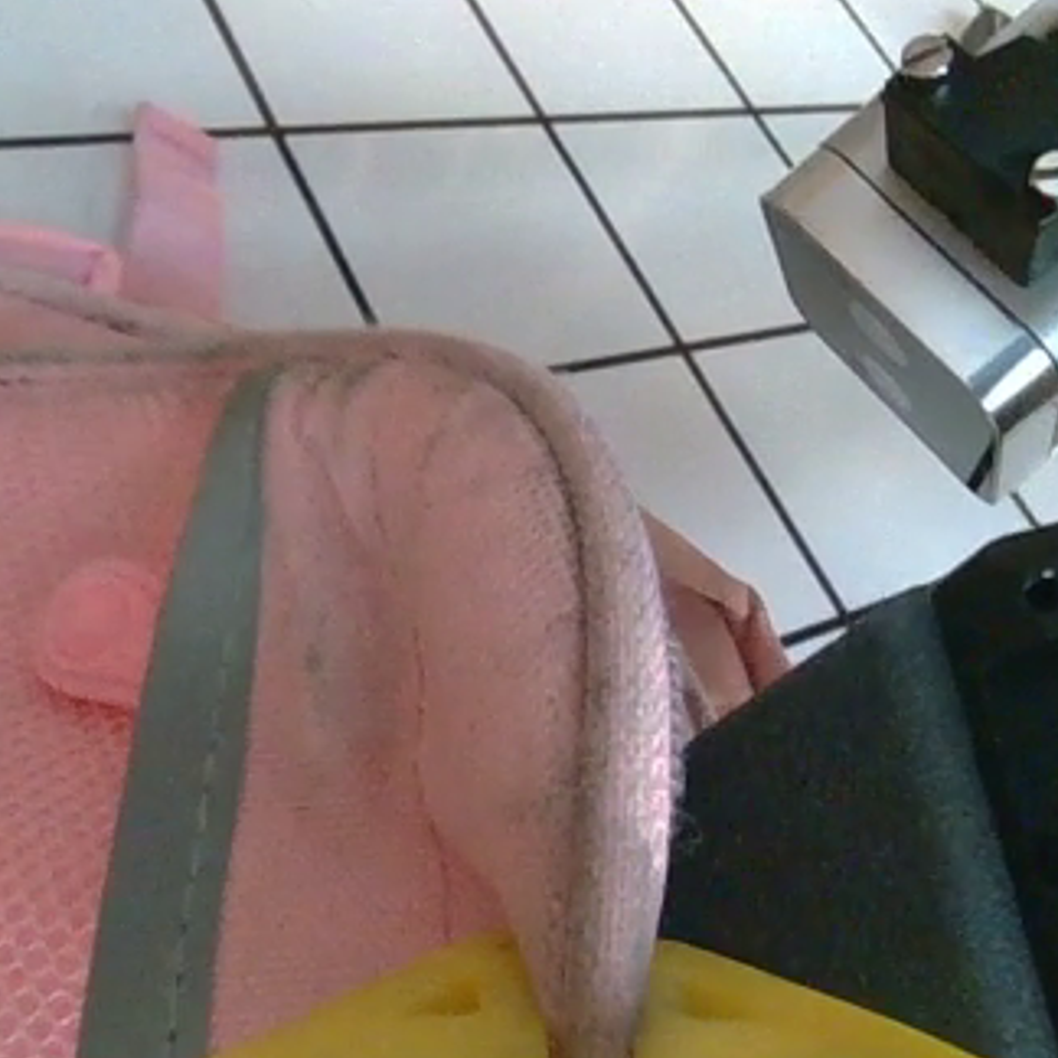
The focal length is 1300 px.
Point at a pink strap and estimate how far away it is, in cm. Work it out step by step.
Pixel: (171, 213)
Edges: (128, 212), (220, 212)
Apparent size = 220 − 128 = 92 px
Actual size ≈ 2.5 cm
Depth = focal length × actual size / apparent size = 1300 × 2.5 / 92 = 35.3 cm
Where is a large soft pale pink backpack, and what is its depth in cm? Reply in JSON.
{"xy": [40, 671], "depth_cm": 22.3}
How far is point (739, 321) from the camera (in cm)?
42.8
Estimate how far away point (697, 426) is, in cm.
39.4
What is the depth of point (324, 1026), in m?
0.077
